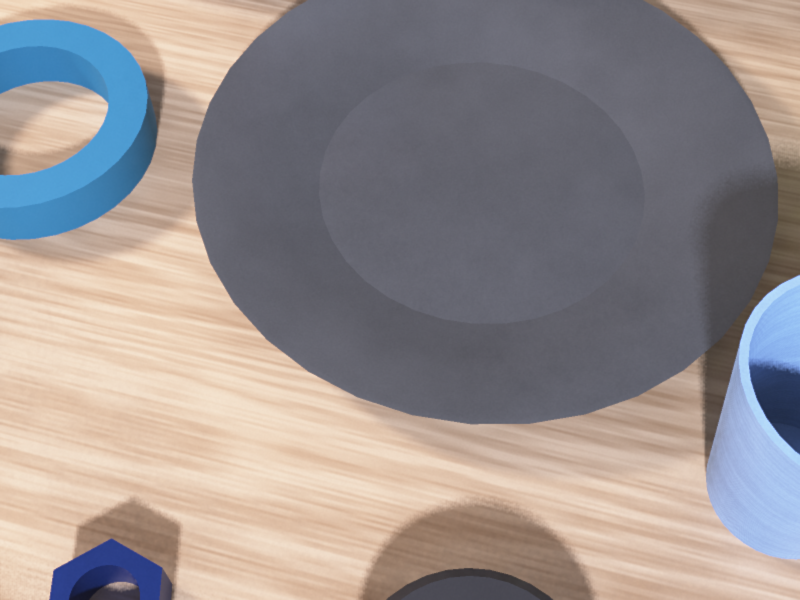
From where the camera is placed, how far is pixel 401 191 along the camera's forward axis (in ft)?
1.613

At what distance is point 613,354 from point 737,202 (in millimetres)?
96

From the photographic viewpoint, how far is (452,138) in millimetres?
508

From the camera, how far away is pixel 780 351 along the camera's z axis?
0.392 m

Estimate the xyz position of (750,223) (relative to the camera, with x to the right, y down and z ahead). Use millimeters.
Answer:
(150, -33, 465)

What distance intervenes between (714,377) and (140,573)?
9.41 inches

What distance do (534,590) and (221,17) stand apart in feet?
1.093

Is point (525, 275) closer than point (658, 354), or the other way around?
point (658, 354)

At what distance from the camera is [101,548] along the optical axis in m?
0.389

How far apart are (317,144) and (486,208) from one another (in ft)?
0.278

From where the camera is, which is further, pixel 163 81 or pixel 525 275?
pixel 163 81

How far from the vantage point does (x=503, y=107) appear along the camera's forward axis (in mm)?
517

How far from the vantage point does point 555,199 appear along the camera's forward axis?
490 millimetres

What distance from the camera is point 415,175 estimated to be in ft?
1.629

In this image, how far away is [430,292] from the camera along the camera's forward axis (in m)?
0.464

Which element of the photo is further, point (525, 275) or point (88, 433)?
point (525, 275)

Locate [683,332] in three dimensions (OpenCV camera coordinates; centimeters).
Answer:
(11.4, 1.3, 43.8)
